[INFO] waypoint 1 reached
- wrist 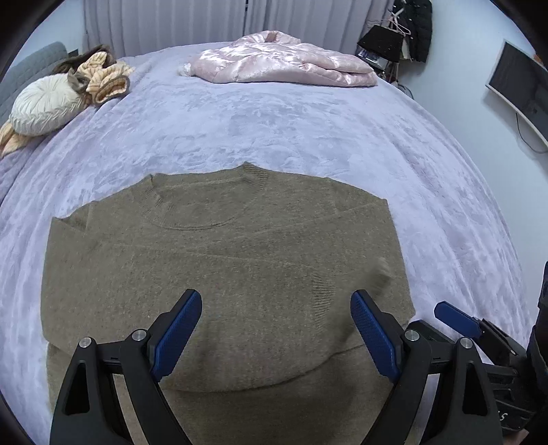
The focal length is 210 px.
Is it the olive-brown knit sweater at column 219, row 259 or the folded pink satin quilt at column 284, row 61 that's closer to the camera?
olive-brown knit sweater
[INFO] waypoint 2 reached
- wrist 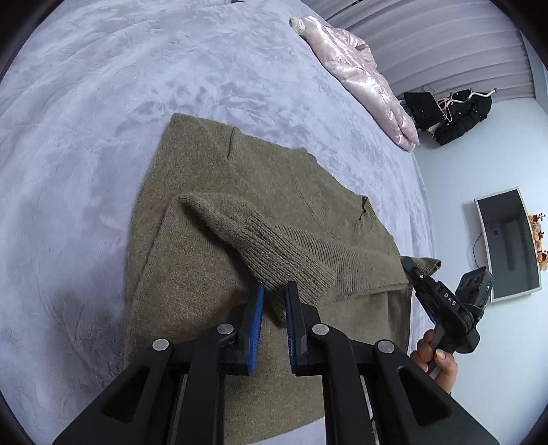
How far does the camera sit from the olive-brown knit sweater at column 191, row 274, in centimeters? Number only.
11.7
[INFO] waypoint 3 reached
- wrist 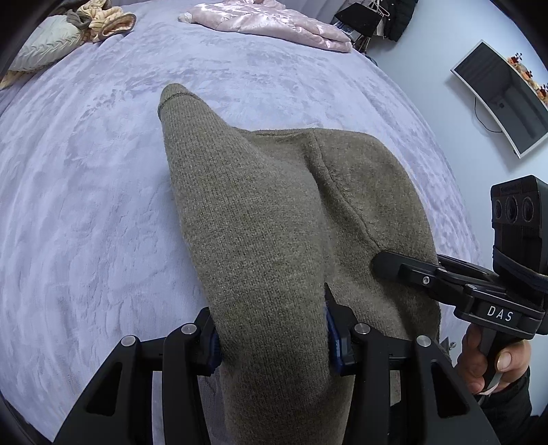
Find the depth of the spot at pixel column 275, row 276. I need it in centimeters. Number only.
7.9
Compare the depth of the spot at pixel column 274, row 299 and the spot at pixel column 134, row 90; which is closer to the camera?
spot at pixel column 274, row 299
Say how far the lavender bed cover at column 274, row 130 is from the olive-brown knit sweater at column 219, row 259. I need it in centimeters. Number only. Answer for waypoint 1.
23.3
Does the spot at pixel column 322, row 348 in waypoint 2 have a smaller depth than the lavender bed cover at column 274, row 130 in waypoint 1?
Yes.
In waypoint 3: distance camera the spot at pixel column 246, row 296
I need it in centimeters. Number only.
7.5
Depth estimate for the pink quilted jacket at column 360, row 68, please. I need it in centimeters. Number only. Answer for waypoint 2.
42.9
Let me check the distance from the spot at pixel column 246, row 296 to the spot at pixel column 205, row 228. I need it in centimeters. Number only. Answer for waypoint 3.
3.3
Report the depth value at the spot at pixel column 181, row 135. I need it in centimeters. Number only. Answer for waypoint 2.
13.3
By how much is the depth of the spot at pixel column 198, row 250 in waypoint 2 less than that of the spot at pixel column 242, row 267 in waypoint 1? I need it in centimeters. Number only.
7.1
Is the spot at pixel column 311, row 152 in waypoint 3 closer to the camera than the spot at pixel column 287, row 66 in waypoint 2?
Yes.
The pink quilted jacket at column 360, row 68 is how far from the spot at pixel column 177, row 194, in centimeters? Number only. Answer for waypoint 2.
61.6
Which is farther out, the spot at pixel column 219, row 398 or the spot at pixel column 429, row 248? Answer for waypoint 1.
spot at pixel column 429, row 248
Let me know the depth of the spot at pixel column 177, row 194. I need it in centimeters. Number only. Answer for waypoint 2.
12.5
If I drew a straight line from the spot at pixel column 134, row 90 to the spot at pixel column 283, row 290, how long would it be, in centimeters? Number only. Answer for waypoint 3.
37.0
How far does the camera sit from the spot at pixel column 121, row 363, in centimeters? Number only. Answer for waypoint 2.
8.6
